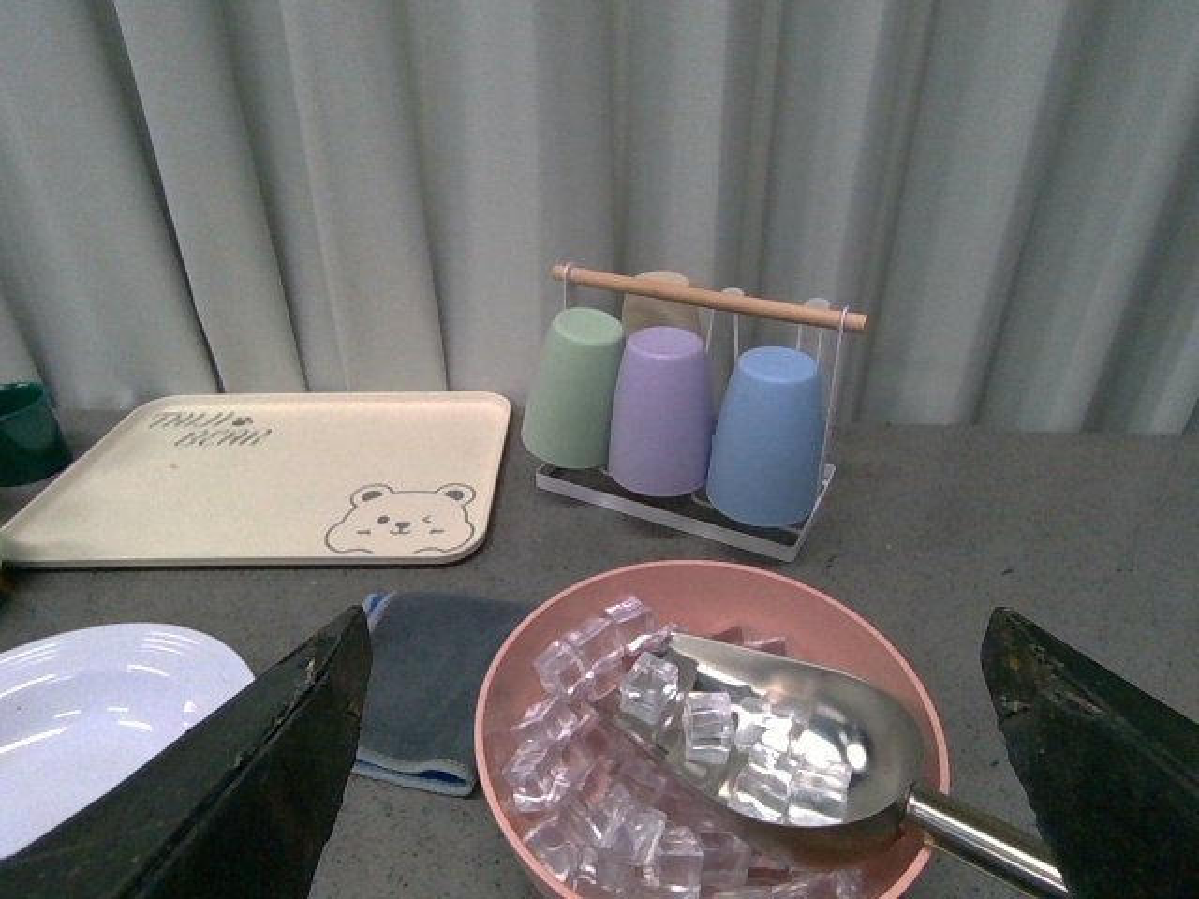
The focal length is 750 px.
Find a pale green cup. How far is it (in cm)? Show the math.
Location: (568, 411)
Edges: (560, 467), (584, 308)
Apparent span = √((584 − 560)² + (467 − 308)²) = 161 px
Physical span ≈ 12.3 cm
Distance = focal length × physical span / apparent span = 750 × 12.3 / 161 = 57.3 cm
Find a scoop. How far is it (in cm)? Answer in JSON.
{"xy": [855, 716], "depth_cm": 31.7}
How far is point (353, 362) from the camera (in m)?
0.748
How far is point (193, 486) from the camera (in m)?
0.656
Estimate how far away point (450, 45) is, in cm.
60.3
